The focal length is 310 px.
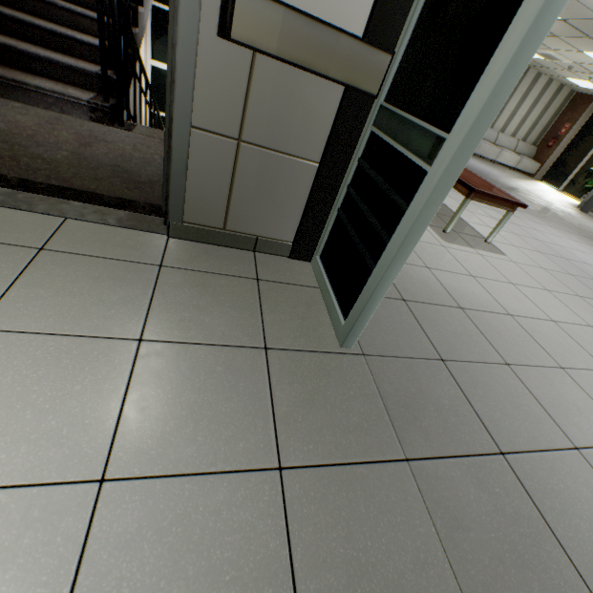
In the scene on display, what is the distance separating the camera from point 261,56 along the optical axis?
1.32 meters

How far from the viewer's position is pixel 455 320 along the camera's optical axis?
6.70 feet

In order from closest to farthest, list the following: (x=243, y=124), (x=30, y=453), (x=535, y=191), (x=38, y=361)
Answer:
(x=30, y=453) → (x=38, y=361) → (x=243, y=124) → (x=535, y=191)

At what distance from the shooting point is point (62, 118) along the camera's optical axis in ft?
8.60

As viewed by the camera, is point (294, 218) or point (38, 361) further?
point (294, 218)

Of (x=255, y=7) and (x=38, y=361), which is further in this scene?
(x=255, y=7)

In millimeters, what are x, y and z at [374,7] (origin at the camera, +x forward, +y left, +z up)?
(1257, -321, 1184)

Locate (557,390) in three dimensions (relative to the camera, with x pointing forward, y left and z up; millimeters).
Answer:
(1781, -1538, -553)

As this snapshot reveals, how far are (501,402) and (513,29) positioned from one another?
1.53 meters

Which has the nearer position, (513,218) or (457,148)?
(457,148)

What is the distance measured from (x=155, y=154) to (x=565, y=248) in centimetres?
586

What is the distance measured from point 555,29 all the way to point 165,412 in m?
11.3

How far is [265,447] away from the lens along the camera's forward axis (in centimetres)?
102

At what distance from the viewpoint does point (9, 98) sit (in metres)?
2.58

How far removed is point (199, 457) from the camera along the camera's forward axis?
94 centimetres

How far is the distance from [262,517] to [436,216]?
394cm

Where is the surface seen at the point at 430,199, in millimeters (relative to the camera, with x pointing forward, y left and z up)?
(1041, -456, 332)

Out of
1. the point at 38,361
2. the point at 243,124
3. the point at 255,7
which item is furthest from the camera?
the point at 243,124

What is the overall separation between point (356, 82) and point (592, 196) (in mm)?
11997

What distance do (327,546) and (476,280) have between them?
2519mm

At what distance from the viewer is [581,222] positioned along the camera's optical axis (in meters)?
7.53

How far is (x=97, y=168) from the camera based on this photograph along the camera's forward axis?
7.03 ft

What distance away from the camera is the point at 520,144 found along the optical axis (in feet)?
44.2
